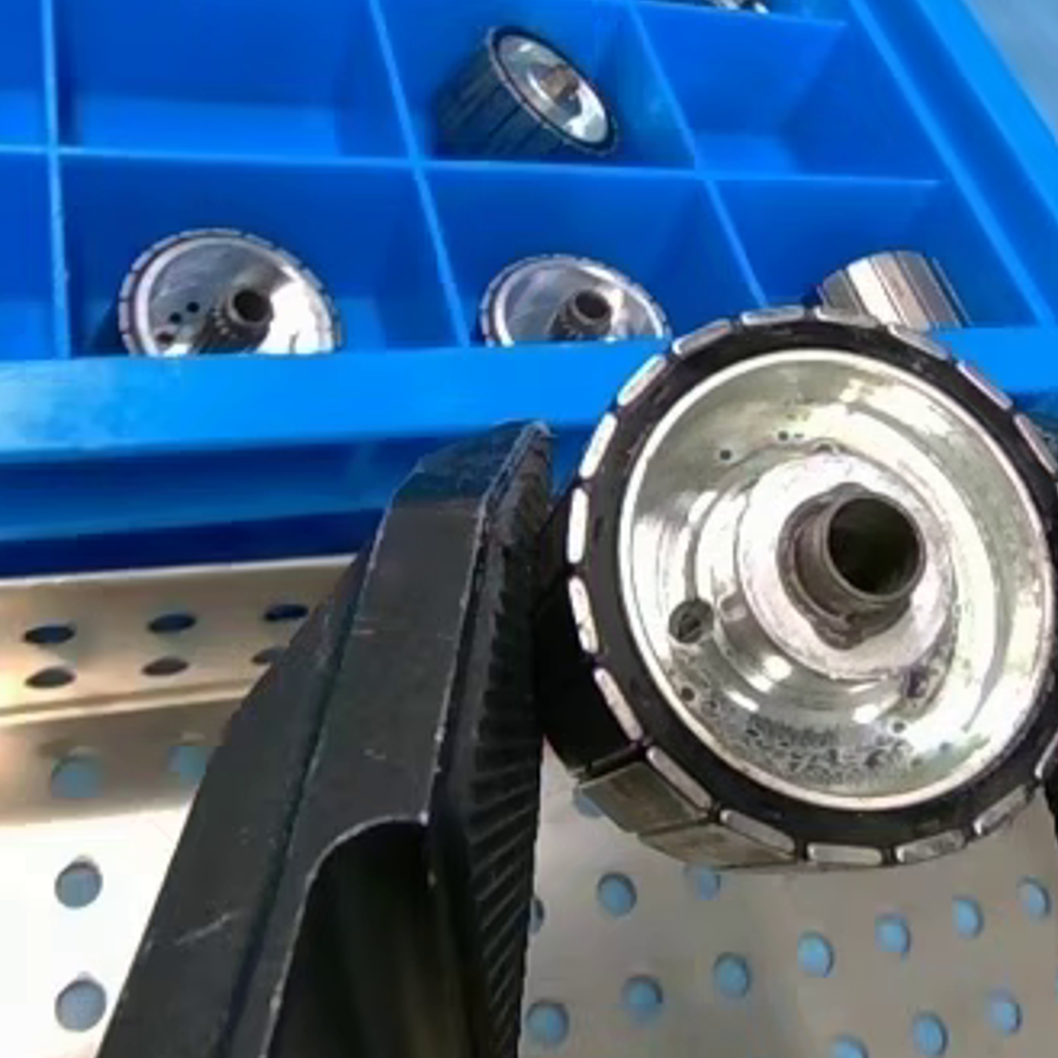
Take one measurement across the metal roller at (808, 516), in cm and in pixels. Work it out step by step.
Physical size ≈ 3.5 cm
Opposite edges: (808, 313), (808, 860)
Size in the image = 860 - 313 = 547 px
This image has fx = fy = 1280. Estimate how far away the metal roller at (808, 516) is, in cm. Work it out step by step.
Distance = focal length * physical size / size in the image = 1280 * 3.5 / 547 = 8.2 cm
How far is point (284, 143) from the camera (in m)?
0.247
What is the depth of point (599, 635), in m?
0.075
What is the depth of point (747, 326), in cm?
8.5
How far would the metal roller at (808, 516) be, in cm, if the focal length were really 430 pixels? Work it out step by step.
Distance = focal length * physical size / size in the image = 430 * 3.5 / 547 = 2.8 cm
